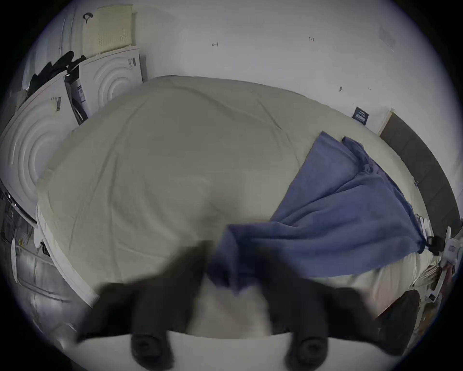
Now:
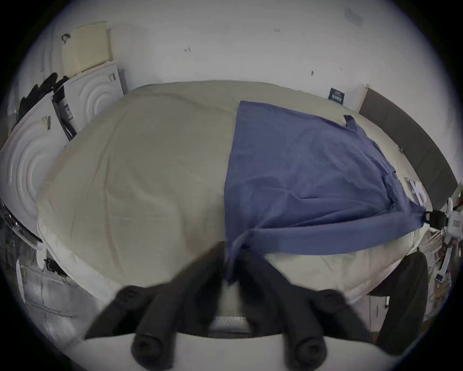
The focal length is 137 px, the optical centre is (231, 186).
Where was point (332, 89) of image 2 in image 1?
[357, 108]
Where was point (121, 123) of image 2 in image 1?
[134, 115]
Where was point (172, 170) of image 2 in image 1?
[192, 197]
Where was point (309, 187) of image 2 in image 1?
[340, 237]
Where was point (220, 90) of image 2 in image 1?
[247, 93]
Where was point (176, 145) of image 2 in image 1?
[197, 159]
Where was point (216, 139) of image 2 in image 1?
[246, 160]
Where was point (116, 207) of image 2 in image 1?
[119, 232]
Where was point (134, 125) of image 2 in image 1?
[148, 121]
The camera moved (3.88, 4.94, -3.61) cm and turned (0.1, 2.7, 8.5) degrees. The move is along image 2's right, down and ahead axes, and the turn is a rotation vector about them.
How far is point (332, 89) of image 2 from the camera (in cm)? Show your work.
In image 1: (357, 108)
Lens distortion: too large to triangulate
Depth by eye ≈ 78.5 cm
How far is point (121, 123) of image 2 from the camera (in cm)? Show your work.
In image 1: (134, 115)
Lens distortion: too large to triangulate
Depth by eye ≈ 34.0 cm
